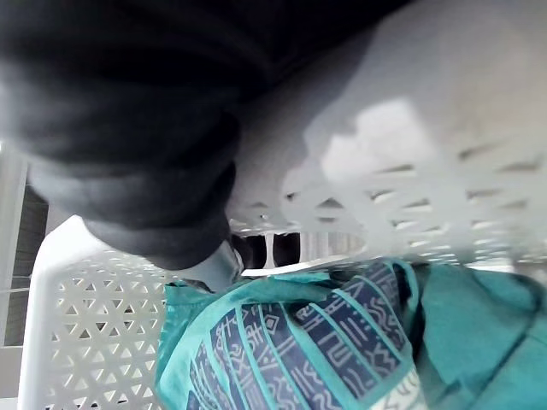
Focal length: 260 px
[INFO] measured depth of pixel <197, 105>: 47 mm
[INFO] pixel <148, 332> distance from viewpoint: 207 mm
[INFO] pixel <168, 123> vs pixel <105, 281> nearer camera: pixel <168, 123>
[INFO] depth reading for pixel <160, 210>: 61 mm
[INFO] pixel <301, 277> observed depth: 152 mm
[INFO] pixel <314, 90> distance from viewpoint: 53 mm
